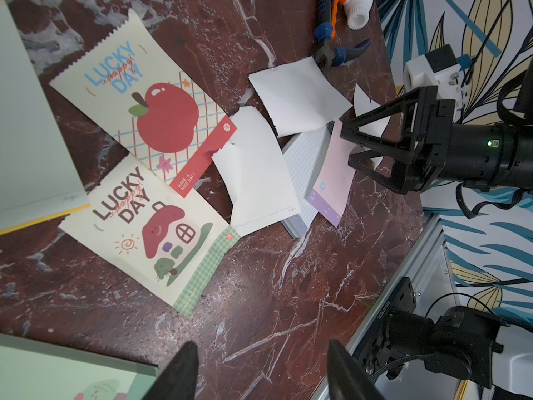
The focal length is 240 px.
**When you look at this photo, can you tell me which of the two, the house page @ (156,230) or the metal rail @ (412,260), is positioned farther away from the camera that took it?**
The metal rail.

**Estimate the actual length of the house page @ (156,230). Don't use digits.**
Five inches.

